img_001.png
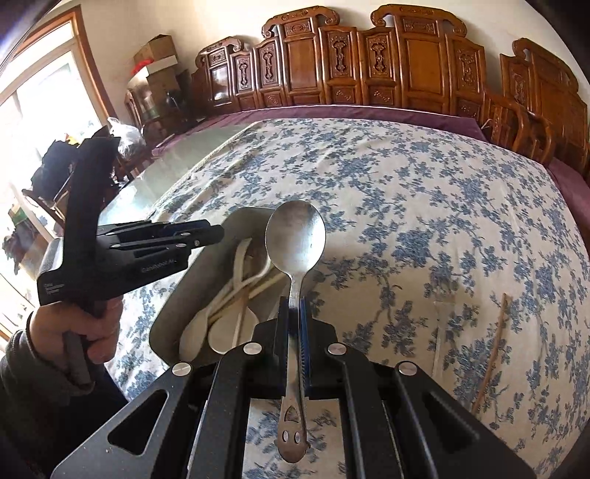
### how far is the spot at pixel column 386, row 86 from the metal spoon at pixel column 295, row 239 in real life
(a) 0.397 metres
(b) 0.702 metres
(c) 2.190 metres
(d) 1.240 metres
d

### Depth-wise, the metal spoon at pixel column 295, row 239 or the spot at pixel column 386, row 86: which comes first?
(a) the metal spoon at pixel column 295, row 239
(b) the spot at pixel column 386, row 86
a

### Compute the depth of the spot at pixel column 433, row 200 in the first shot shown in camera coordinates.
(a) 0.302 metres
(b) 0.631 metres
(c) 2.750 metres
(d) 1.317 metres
a

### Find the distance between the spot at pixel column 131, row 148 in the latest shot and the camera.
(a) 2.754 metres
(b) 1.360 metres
b

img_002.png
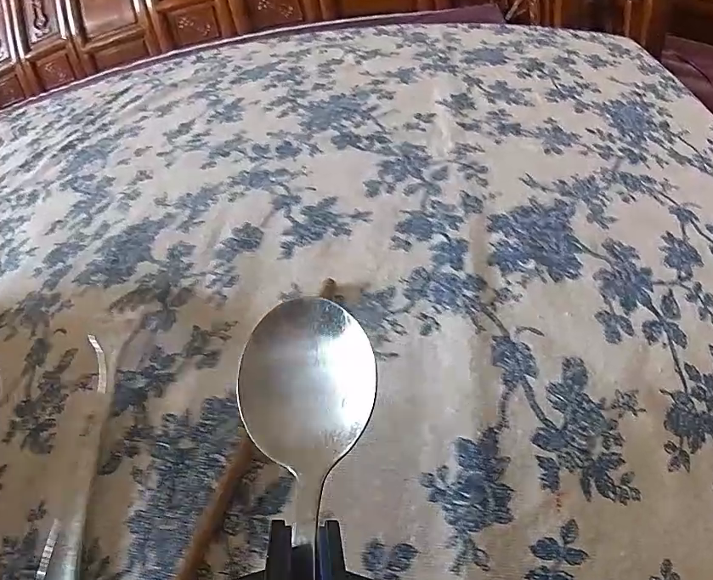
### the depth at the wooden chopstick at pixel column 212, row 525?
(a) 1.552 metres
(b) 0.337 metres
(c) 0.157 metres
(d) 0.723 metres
c

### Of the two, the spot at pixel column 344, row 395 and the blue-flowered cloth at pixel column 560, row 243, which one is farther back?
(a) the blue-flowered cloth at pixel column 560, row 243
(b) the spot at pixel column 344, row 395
a

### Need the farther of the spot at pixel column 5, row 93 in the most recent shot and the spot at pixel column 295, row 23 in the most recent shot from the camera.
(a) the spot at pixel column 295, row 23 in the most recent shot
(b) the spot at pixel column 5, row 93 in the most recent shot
b

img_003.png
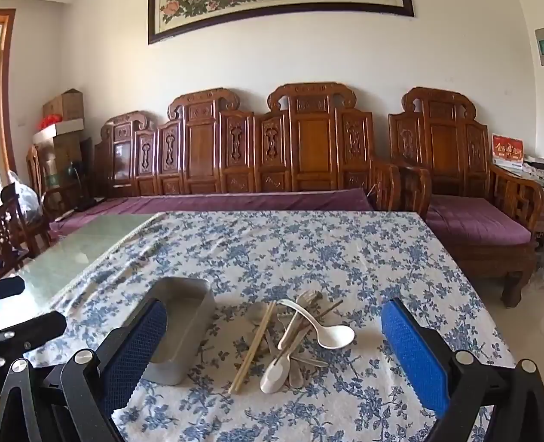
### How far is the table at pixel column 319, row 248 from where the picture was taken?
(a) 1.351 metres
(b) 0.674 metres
b

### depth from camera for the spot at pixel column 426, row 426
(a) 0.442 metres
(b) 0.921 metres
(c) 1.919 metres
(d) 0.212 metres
d

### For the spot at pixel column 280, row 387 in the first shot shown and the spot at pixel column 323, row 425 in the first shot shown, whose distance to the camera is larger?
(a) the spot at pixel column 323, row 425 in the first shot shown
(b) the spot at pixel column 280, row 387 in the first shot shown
a

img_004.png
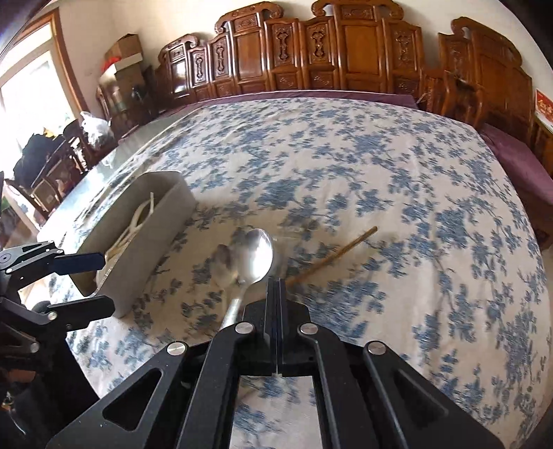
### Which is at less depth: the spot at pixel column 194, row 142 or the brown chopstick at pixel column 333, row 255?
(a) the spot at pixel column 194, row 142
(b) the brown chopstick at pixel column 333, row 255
b

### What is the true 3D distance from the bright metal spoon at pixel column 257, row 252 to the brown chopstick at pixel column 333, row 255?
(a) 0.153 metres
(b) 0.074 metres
b

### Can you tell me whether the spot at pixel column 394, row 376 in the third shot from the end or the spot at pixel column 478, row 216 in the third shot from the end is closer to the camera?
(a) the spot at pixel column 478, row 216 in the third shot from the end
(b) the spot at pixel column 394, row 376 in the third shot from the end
b

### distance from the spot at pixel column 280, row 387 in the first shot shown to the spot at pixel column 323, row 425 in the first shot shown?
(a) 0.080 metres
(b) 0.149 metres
b

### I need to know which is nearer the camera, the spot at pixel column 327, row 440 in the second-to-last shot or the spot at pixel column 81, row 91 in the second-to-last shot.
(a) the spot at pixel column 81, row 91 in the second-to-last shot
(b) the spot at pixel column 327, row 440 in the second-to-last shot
b

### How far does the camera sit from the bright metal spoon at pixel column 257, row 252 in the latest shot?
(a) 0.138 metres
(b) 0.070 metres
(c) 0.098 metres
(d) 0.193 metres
d

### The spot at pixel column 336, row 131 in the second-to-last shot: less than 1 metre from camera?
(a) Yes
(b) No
b

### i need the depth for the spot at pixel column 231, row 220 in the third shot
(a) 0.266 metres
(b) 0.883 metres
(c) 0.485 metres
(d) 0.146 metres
b

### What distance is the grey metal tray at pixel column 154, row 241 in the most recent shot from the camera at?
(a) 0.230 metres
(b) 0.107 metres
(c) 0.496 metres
a

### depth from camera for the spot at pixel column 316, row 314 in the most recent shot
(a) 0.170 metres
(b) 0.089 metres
a

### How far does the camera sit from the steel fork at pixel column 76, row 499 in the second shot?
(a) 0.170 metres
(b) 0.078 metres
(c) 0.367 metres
a

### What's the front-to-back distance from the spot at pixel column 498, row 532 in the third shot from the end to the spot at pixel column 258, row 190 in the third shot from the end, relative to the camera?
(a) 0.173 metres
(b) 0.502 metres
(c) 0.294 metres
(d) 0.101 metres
a

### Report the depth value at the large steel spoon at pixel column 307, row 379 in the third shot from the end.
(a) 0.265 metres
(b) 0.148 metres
b

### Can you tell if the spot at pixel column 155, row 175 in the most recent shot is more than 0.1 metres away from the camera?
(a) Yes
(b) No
a

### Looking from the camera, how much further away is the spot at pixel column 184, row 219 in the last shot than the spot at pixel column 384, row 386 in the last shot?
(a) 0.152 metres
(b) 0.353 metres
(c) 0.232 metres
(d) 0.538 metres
c

